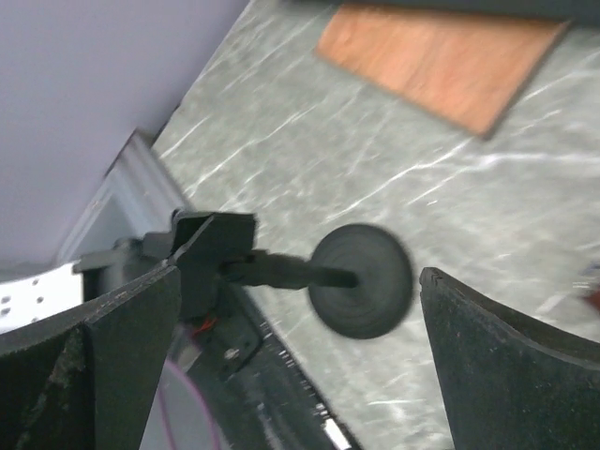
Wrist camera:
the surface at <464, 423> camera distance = 10.3 centimeters
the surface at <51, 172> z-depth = 59.7 centimeters
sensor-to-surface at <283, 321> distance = 43.1 centimeters
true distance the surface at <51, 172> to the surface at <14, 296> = 28.7 centimeters
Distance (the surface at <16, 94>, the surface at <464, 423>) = 59.6 centimeters
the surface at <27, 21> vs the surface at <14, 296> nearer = the surface at <14, 296>
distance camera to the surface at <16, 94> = 50.3 centimeters
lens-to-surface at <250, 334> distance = 44.1 centimeters
